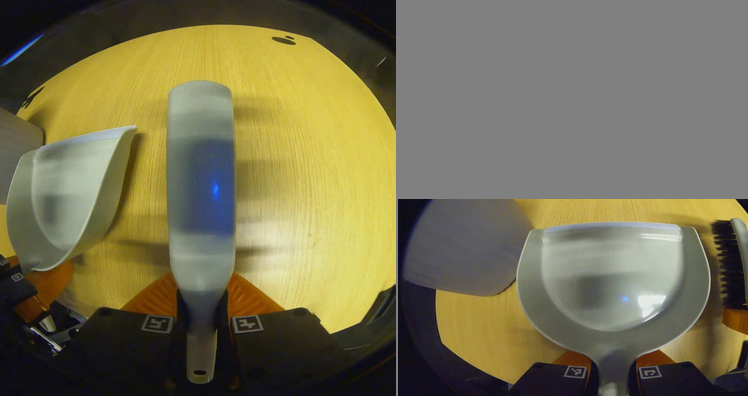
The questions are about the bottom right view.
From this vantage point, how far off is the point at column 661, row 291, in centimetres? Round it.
The point at column 661, row 291 sits about 12 cm away.

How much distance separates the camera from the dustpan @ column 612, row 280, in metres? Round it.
I'd estimate 0.13 m.

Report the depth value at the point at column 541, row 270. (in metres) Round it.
About 0.15 m.

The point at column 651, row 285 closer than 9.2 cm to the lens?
No

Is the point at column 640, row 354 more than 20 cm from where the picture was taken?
No

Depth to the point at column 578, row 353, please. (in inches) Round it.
It's roughly 4 in from the lens.

